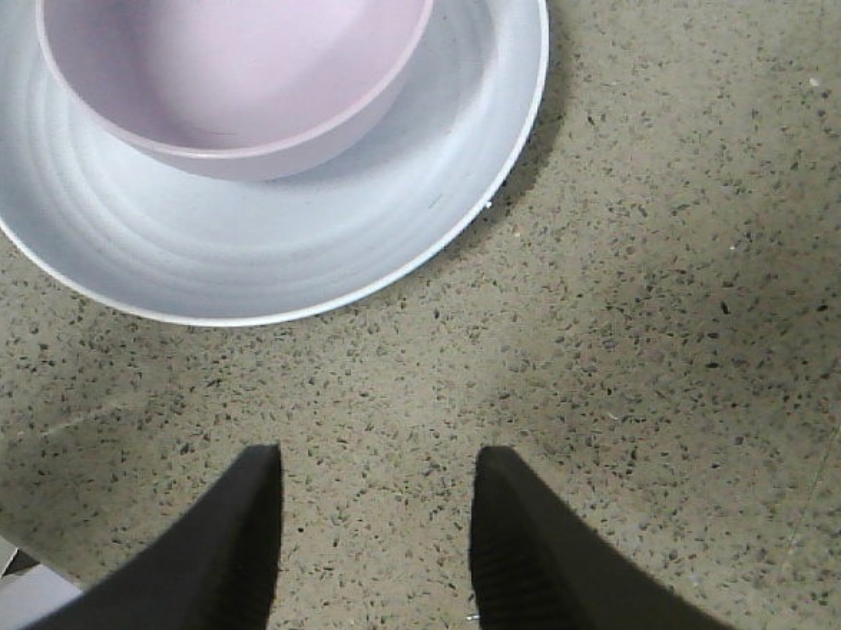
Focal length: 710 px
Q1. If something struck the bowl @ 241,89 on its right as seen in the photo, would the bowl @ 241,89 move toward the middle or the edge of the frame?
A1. The edge

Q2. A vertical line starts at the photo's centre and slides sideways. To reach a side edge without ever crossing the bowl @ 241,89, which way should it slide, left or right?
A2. Right

